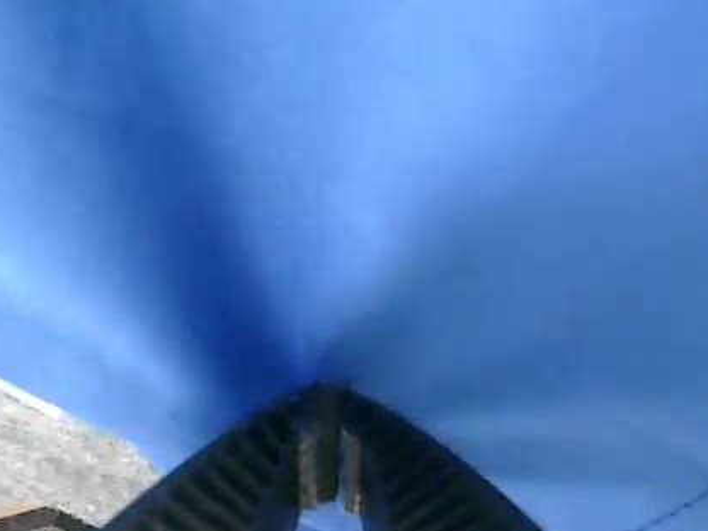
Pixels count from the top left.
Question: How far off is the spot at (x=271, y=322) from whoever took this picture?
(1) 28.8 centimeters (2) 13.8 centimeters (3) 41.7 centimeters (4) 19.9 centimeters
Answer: (2)

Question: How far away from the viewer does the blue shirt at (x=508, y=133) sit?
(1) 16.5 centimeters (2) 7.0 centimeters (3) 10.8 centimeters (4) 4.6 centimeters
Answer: (3)

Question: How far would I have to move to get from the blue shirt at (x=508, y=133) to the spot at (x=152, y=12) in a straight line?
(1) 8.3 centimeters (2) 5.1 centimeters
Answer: (2)

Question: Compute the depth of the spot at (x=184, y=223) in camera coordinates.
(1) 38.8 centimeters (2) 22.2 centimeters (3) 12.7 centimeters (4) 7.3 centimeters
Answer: (3)

